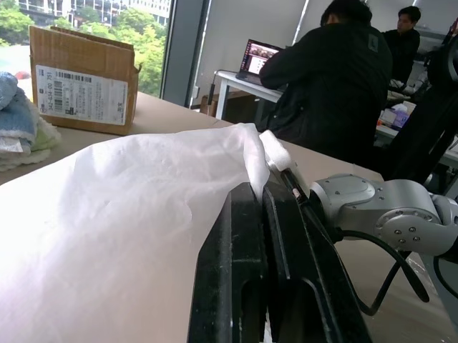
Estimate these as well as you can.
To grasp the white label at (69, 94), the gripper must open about 7 centimeters.
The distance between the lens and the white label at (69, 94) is 40 centimeters.
